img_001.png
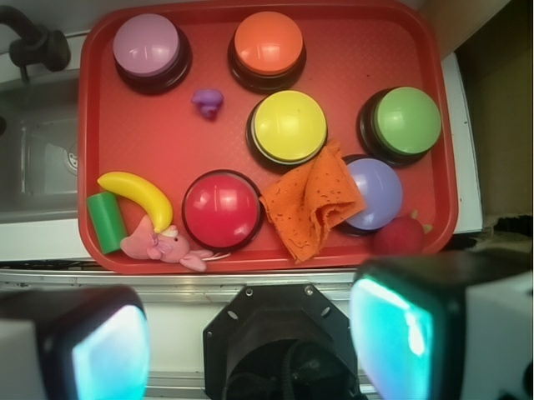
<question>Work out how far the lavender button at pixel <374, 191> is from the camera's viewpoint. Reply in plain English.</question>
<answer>Roughly 26.8 cm from the viewpoint.</answer>
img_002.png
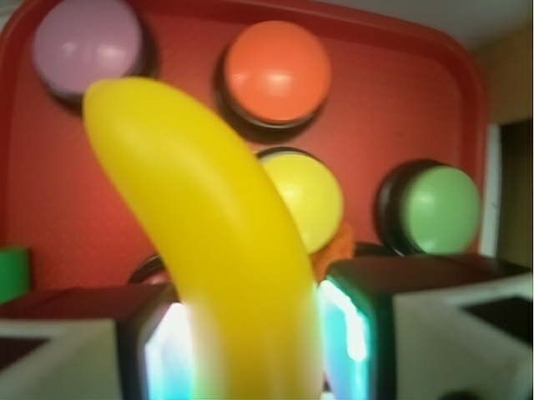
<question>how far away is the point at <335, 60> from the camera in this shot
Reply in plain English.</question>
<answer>Maybe 21.9 cm.</answer>
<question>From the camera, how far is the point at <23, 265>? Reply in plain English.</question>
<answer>It's roughly 18.1 cm from the lens.</answer>
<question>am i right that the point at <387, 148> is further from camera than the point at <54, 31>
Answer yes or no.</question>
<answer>Yes.</answer>
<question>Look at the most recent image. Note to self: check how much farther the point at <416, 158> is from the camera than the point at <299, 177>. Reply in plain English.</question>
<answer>The gap is 5.0 cm.</answer>
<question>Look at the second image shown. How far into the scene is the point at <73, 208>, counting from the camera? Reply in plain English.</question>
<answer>19.3 cm.</answer>
